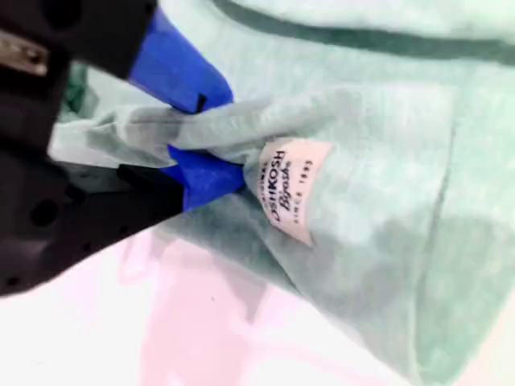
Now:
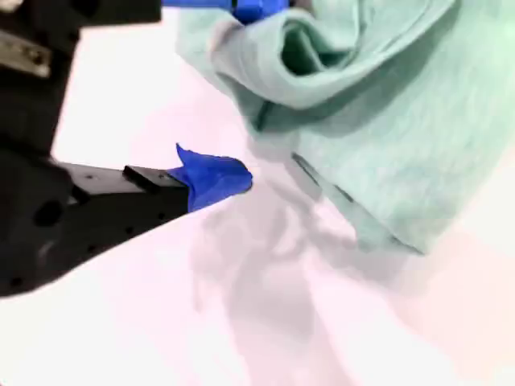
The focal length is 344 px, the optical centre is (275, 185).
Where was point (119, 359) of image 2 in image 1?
out of view
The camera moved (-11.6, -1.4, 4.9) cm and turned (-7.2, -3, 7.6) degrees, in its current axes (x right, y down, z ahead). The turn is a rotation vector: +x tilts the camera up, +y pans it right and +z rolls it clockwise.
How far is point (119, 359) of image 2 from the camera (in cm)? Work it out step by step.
In image 1: out of view, so can't triangulate
Estimated depth ≈ 24.0 cm
